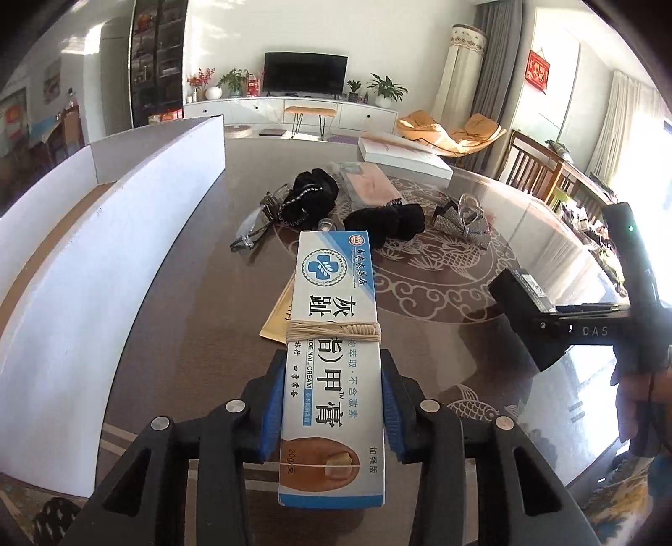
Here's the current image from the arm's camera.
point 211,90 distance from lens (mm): 2011
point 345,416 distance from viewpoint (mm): 93
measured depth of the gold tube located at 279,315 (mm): 202
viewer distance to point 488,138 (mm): 1583
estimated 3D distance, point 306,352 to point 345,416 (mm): 32
